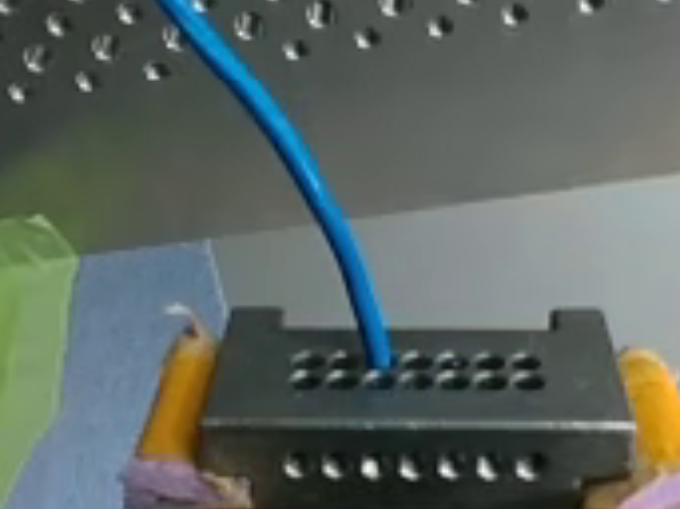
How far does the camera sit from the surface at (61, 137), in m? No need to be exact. 0.35
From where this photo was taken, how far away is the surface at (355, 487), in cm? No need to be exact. 12
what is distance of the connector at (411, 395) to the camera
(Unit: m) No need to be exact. 0.12
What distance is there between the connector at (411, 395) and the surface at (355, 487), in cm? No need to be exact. 1
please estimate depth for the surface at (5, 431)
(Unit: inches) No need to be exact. 15
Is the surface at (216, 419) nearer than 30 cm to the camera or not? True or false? true
